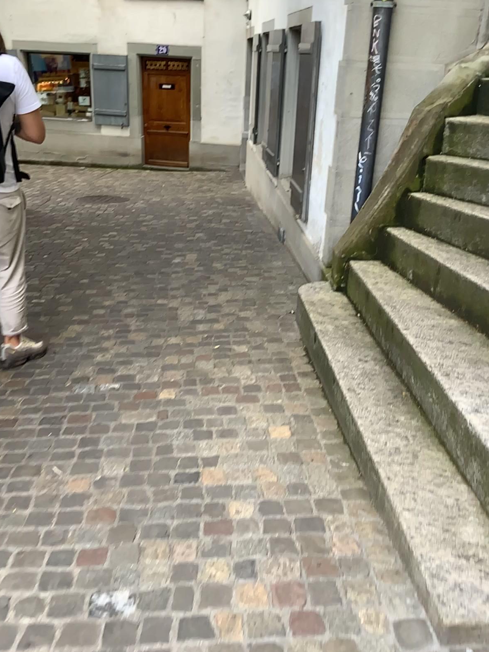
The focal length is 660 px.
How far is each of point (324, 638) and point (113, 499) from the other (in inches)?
36.1

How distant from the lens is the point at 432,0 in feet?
12.7

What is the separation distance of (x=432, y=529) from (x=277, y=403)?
1.12 m

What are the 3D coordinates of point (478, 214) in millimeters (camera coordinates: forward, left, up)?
(3271, -1169, 559)

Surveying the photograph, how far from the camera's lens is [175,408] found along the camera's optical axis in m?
2.98

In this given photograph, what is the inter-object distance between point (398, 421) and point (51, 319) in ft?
8.10

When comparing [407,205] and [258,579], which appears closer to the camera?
[258,579]

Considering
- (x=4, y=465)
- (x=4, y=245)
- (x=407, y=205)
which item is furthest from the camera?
(x=407, y=205)

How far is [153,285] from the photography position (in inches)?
192

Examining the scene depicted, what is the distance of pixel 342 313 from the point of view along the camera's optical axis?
363cm

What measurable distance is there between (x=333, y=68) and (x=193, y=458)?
2789mm

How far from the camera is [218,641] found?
67.5 inches

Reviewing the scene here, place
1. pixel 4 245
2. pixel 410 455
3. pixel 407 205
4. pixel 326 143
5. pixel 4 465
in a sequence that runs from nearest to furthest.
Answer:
1. pixel 410 455
2. pixel 4 465
3. pixel 4 245
4. pixel 407 205
5. pixel 326 143

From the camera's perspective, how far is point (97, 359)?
356cm

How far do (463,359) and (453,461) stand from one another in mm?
501

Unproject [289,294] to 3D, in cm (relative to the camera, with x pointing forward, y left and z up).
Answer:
(455, -31, 22)

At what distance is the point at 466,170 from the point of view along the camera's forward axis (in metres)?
3.65

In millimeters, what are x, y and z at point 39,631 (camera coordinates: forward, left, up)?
(1755, 539, -802)

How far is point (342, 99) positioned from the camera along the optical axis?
4.09m

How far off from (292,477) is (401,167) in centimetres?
213

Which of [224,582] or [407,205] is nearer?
[224,582]

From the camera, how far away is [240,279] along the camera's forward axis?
4.94 m
